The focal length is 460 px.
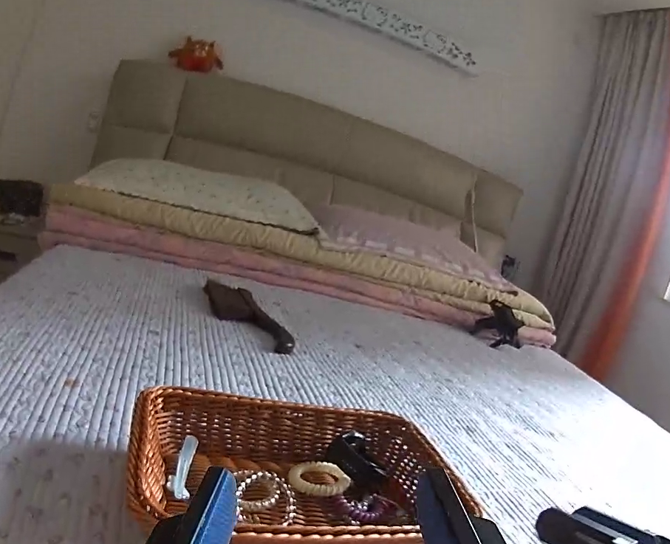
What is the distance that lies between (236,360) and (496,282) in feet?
3.710

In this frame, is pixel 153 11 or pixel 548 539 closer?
pixel 548 539

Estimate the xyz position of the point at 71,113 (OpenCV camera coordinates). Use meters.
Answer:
(-1.085, -0.720, 1.615)

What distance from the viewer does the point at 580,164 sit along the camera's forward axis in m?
2.237

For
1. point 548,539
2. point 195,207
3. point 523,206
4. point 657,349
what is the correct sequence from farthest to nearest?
point 523,206 > point 657,349 > point 195,207 > point 548,539

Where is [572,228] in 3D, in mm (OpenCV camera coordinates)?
(1283, -284, 2247)

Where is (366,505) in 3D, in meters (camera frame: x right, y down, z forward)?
(0.029, 0.207, 0.367)

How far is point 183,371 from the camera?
0.570 m

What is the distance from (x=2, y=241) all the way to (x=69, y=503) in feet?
4.845

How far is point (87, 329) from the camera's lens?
0.602m

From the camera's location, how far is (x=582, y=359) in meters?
2.022

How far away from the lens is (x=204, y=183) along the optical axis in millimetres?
1275

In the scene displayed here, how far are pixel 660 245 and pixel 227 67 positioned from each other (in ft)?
6.935

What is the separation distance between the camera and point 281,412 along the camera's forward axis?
0.432m

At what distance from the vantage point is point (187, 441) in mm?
374

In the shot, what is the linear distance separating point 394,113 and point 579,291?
4.158ft

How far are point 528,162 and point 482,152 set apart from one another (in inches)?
11.89

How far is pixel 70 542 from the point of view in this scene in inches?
9.62

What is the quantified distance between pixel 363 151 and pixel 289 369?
1361 millimetres

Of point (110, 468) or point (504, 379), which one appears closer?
point (110, 468)

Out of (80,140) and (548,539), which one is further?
(80,140)

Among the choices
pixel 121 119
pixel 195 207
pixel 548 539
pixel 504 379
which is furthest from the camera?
pixel 121 119

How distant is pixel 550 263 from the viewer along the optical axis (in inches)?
92.13
